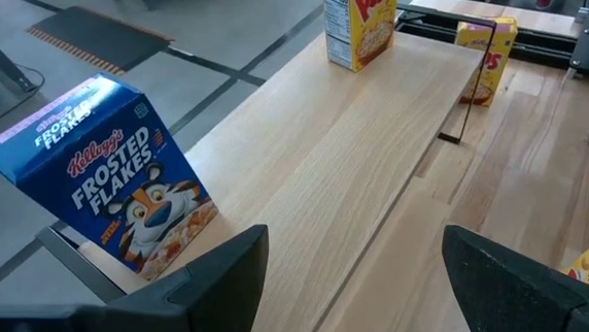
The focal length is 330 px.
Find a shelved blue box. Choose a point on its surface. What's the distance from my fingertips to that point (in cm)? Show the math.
Where the fingertips would meet: pixel (360, 241), depth ≈ 11.0 cm
Shelved blue box: pixel (116, 175), depth ≈ 18.5 cm
Ahead = object depth - fingertip depth = 18.5 - 11.0 = 7.5 cm
Right of the fingertips ≈ -12.9 cm
Down from the fingertips ≈ -2.3 cm
Total distance = √(ahead² + right² + down²) = √(7.5² + (-12.9)² + (-2.3)²) = 15.1 cm
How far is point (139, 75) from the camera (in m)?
2.27
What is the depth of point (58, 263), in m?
1.43
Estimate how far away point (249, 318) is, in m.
0.09
